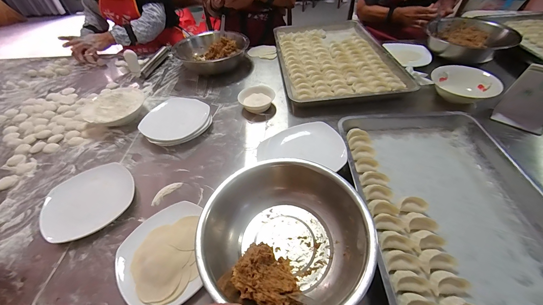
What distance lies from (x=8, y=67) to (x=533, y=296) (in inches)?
69.75

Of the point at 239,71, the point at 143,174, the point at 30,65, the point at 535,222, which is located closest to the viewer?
the point at 535,222

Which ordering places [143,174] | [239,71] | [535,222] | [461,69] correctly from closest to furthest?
[535,222], [143,174], [461,69], [239,71]

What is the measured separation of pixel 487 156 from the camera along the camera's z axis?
520 mm

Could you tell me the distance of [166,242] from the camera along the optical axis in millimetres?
434

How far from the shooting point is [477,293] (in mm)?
362

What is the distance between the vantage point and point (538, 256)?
390mm

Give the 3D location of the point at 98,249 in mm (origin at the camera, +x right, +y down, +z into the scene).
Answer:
(-335, 188, 451)

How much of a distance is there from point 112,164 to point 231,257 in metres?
0.414

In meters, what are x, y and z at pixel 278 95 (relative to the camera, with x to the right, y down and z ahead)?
(0.023, -0.184, 0.754)

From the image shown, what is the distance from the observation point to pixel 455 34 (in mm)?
894

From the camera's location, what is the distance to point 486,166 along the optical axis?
51.3 cm

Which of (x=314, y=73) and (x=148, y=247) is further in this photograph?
(x=314, y=73)

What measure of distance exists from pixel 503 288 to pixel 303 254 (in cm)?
31.0

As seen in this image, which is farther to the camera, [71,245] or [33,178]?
[33,178]

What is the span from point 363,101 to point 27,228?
0.874 metres

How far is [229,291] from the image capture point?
1.206 feet

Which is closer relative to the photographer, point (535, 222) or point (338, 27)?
point (535, 222)

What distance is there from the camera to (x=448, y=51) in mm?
803

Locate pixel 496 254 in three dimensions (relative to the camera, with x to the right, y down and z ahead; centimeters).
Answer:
(38.1, 17.4, 39.3)

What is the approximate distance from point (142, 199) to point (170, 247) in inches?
6.07

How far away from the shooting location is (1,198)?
0.540 metres

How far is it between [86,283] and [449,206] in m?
0.702
